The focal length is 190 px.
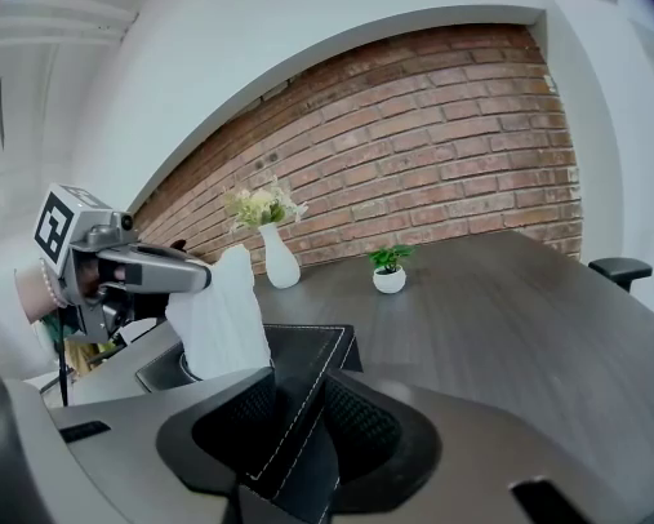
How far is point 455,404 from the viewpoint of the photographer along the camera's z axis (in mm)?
60

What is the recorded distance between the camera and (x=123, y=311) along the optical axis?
5.38 inches

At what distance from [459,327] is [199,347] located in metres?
0.31

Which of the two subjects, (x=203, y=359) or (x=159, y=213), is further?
(x=159, y=213)

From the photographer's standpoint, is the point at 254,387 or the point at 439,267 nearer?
the point at 254,387

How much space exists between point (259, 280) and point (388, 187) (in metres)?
0.60

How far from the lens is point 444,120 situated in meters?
0.49

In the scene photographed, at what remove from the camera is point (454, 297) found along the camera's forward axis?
0.31m

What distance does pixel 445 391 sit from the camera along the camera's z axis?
16.0 centimetres

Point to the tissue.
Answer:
(225,312)

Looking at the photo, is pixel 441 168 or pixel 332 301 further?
pixel 441 168

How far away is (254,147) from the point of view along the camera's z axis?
0.69 meters

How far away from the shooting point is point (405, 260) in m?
0.54

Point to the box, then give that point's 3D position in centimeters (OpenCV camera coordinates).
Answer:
[310, 358], at (-1.1, 6.9, 13.0)

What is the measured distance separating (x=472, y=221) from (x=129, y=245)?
0.80 m

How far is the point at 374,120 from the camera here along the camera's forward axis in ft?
1.82

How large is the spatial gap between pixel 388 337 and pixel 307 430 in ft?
0.67

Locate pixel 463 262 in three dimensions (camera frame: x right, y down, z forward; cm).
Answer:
(32.2, -0.2, 41.7)

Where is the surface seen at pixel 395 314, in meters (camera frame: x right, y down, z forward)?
(0.116, 0.087, 0.316)
